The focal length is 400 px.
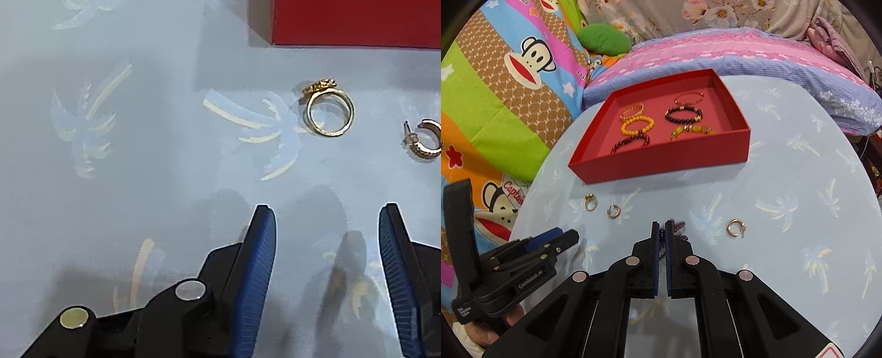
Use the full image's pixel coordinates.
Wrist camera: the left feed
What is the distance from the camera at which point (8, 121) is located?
0.566 feet

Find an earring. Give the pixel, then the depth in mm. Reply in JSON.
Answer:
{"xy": [426, 136], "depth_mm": 156}

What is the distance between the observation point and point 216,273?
97 millimetres

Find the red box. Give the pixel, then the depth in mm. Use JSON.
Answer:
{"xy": [428, 12], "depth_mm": 145}

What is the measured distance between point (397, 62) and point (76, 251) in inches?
6.50

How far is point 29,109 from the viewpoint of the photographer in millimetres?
174

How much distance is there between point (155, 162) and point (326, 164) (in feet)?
0.226

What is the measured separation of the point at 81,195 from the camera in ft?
0.516

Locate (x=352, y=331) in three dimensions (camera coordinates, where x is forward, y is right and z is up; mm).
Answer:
(131, 44, -56)

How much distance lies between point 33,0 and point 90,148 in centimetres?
11.2

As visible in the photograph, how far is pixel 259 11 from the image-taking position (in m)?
0.188

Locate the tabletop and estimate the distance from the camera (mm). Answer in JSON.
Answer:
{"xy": [65, 195], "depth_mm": 158}

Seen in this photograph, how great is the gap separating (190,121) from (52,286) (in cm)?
9.0

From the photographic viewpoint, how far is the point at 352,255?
14.1 centimetres

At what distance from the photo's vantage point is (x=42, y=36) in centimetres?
19.1

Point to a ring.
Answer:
(328,112)

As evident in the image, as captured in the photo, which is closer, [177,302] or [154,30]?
[177,302]

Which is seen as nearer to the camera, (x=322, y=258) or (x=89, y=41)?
(x=322, y=258)

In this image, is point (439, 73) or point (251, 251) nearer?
point (251, 251)

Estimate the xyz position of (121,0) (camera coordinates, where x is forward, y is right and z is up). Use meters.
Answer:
(0.197, -0.058, 0.092)

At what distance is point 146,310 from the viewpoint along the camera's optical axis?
0.082 metres
